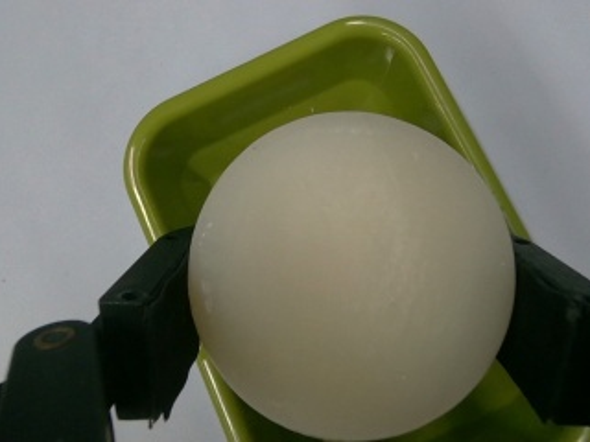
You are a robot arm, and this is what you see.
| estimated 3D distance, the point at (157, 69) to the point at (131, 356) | 13 cm |
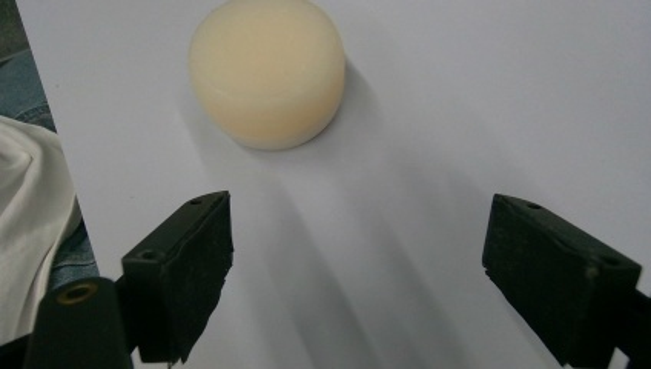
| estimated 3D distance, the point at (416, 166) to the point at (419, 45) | 7 cm |
